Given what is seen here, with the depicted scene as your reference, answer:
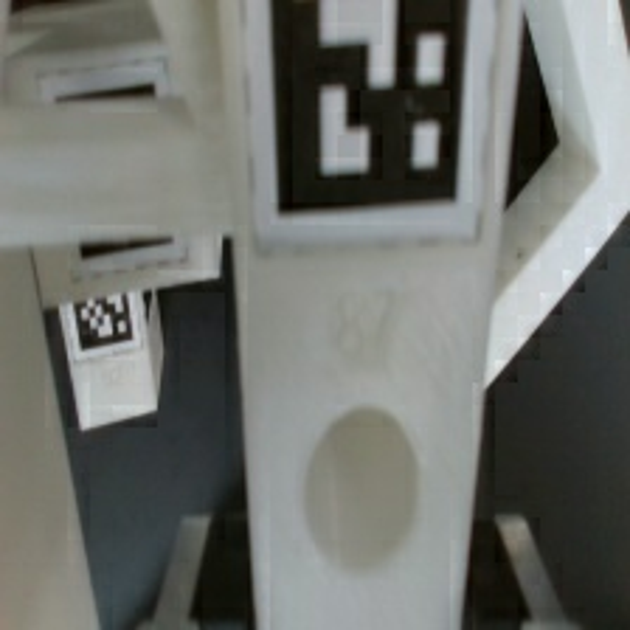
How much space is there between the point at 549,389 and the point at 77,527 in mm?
257

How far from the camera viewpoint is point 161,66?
0.152m

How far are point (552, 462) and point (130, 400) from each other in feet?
0.778

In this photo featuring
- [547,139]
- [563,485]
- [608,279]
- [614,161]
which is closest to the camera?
[614,161]

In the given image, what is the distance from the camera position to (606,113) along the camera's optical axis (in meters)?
0.192

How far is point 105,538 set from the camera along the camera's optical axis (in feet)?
0.773

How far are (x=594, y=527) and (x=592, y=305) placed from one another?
0.094 m

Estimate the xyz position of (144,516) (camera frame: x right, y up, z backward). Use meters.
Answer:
(-0.092, -0.061, -0.236)

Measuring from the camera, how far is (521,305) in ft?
0.699

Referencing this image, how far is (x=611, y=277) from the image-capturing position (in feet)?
0.803

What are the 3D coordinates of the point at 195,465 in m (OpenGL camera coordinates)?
(-0.065, -0.046, -0.233)

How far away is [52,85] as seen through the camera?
15.1 cm

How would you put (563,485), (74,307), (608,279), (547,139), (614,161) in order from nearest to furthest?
(74,307)
(614,161)
(547,139)
(608,279)
(563,485)

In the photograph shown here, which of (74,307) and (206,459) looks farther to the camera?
(206,459)

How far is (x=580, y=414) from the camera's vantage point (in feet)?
0.867

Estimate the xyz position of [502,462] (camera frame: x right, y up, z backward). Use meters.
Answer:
(0.108, -0.051, -0.263)

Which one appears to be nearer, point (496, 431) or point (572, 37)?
point (572, 37)

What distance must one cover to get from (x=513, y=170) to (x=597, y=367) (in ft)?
0.312

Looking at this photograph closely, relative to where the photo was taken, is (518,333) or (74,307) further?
(518,333)

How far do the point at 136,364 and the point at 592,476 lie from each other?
0.875ft

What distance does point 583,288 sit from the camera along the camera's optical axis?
244 millimetres

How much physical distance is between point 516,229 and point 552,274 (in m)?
0.020

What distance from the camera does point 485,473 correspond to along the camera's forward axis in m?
0.263
